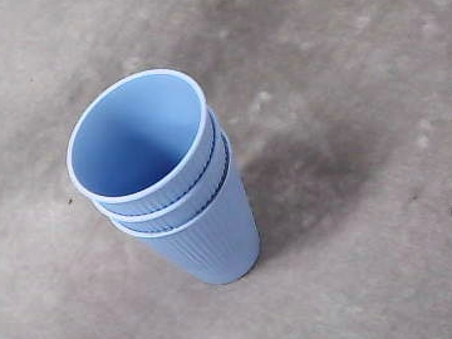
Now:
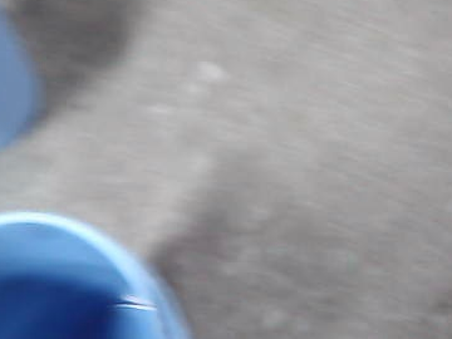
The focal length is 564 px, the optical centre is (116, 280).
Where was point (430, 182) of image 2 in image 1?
[402, 132]
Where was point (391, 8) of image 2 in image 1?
[374, 46]
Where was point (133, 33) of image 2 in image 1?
[221, 83]
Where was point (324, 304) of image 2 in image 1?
[339, 208]
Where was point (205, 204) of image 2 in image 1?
[264, 165]
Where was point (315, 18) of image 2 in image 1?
[329, 58]
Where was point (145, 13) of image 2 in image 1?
[228, 72]
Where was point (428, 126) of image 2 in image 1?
[399, 102]
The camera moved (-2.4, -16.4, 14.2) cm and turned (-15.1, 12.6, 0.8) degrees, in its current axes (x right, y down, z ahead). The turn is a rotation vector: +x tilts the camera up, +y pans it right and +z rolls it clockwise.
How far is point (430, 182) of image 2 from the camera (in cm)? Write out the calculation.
Same point in image 1: (402, 132)
Lens distortion: small
Corrected for the turn = (402, 132) rotated by (15.1, -12.6, -0.8) degrees = (278, -25)
Parallax in y = -25 - 182 = -207 px
Pixels from centre = -25 - 280 = -305 px
Depth = (focal length * move down - pixels from centre * move ahead) / parallax = (564 * (-16.4) - (-305) * 14.2) / (-207) = (-9249.6 - (-4331)) / (-207) = -4918.6 / (-207) = 23.8 cm
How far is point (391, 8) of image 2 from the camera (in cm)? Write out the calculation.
Same point in image 1: (374, 46)
Lens distortion: small
Corrected for the turn = (374, 46) rotated by (15.1, -12.6, -0.8) degrees = (258, -130)
Parallax in y = -130 - 8 = -138 px
Pixels from centre = -130 - 280 = -410 px
Depth = (focal length * move down - pixels from centre * move ahead) / parallax = (564 * (-16.4) - (-410) * 14.2) / (-138) = (-9249.6 - (-5822)) / (-138) = -3427.6 / (-138) = 24.8 cm
